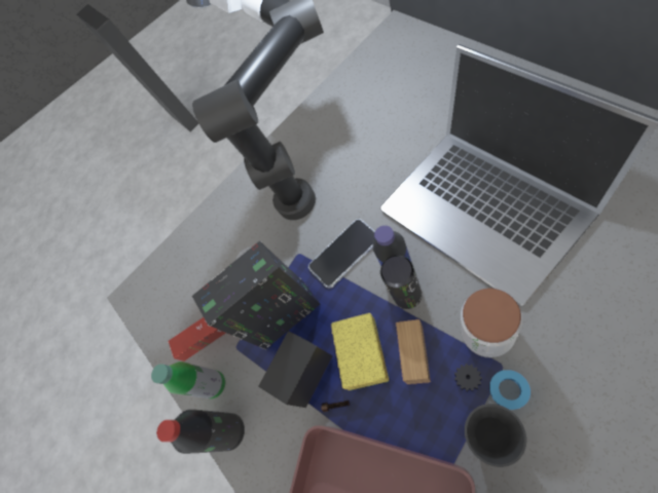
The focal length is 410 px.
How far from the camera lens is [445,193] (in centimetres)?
80.0

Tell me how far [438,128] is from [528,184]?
0.745 ft

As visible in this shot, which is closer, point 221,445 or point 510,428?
point 510,428

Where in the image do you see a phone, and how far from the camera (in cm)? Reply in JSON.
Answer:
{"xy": [342, 253], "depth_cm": 81.8}

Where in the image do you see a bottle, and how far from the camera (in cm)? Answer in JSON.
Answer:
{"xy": [189, 379], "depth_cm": 69.0}

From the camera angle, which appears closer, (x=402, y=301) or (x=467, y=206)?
(x=402, y=301)

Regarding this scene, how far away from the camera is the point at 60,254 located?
2.142 meters

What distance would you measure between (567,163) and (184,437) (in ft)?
2.428

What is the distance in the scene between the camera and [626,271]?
0.664m

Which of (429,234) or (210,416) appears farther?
(429,234)

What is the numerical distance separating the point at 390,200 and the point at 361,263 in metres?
0.141

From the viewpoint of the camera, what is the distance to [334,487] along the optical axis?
0.661m

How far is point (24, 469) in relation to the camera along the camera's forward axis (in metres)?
1.691

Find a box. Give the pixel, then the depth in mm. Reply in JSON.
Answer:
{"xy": [295, 371], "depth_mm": 663}

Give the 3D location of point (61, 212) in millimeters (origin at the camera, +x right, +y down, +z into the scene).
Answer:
(-1474, -190, 2274)

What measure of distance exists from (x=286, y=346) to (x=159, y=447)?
1.197 meters

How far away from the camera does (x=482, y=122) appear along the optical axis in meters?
0.759

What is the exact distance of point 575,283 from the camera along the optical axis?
2.227 feet

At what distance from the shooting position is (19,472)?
1693 millimetres

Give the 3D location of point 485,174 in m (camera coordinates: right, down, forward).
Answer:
(0.301, -0.139, 0.792)
